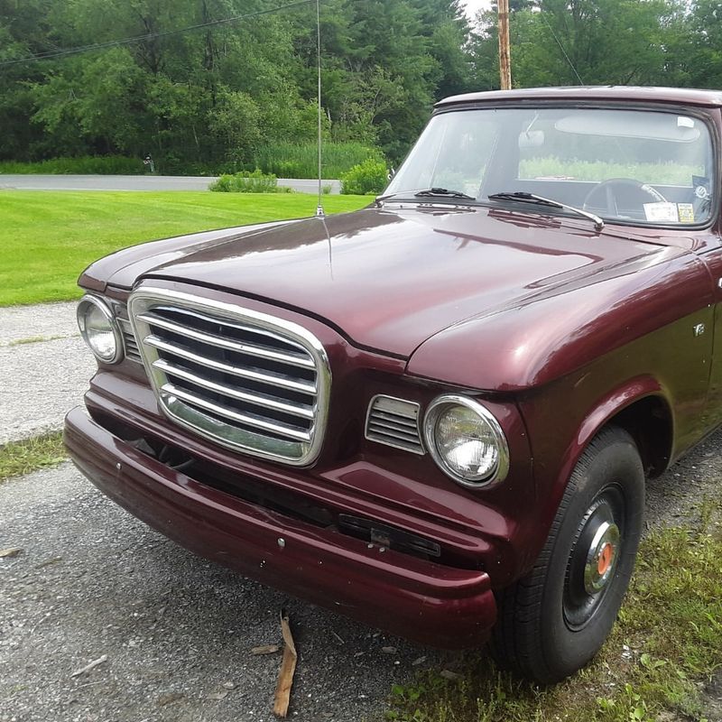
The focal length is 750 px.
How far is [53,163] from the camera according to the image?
38.7 m

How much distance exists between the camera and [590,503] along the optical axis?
2.18 metres

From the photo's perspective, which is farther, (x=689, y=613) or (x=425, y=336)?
(x=689, y=613)

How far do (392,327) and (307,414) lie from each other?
1.13ft

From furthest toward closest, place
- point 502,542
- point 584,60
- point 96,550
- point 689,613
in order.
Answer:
point 584,60 > point 96,550 > point 689,613 > point 502,542

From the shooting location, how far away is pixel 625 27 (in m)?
47.7

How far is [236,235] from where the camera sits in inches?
134

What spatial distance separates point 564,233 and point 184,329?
1556 millimetres

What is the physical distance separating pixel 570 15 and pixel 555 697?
178 feet

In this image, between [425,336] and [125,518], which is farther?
[125,518]

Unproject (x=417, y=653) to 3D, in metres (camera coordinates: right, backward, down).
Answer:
(0.20, -2.58, 1.02)

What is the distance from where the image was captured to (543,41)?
50.3 m

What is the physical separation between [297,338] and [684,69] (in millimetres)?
53873

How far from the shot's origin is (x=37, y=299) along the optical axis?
7.86 meters

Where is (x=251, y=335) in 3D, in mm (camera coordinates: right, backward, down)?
(-321, -2180, -75)

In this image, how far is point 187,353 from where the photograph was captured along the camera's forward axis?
7.79 ft

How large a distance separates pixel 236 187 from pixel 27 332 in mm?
15903

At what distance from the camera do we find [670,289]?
2.52 meters

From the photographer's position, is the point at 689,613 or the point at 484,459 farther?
the point at 689,613

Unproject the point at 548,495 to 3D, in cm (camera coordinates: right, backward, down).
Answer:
(50, -197, 36)

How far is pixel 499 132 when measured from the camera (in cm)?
361

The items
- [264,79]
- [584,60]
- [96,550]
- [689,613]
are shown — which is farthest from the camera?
[584,60]

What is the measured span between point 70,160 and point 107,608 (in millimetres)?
40633
